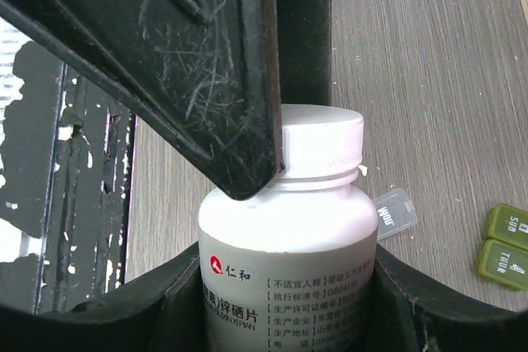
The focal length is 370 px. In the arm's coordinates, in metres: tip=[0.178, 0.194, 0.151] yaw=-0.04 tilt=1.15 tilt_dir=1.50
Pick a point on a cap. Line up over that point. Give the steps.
Cap: at (321, 140)
Going straight down, the gripper lands at: (287, 239)
Offset right in the picture ~ 0.003 m
Offset up in the picture ~ 0.013 m
Picture right, in the arm's axes = (cos(yaw), sin(yaw)) = (cos(-0.04), sin(-0.04)) = (0.999, -0.040)
Picture up, in the arm's axes = (-sin(yaw), cos(yaw)) = (0.040, 0.999)
Move = offset right * picture right + offset up * picture up = 0.003 * (0.999, -0.040) + 0.013 * (0.040, 0.999) = (0.004, 0.013) m
Goal = tip + move = (0.178, 0.194) + (0.004, 0.013) = (0.182, 0.207) m
Distance to move = sqrt(0.004**2 + 0.013**2) = 0.014 m
Lined up before moving (within 0.02 m)? 0.014 < 0.02, so yes
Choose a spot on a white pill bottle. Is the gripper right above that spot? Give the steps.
White pill bottle: at (289, 251)
Going straight down, the gripper lands at: (287, 239)
Offset right in the picture ~ -0.004 m
Offset up in the picture ~ -0.012 m
Picture right, in the arm's axes = (cos(yaw), sin(yaw)) = (cos(-0.04), sin(-0.04)) = (0.999, -0.040)
Picture up, in the arm's axes = (-sin(yaw), cos(yaw)) = (0.040, 0.999)
Move = offset right * picture right + offset up * picture up = -0.004 * (0.999, -0.040) + (-0.012) * (0.040, 0.999) = (-0.004, -0.012) m
Goal = tip + move = (0.178, 0.194) + (-0.004, -0.012) = (0.174, 0.182) m
Distance to move = sqrt((-0.004)**2 + (-0.012)**2) = 0.013 m
Lined up (within 0.02 m)? 0.013 < 0.02, so yes
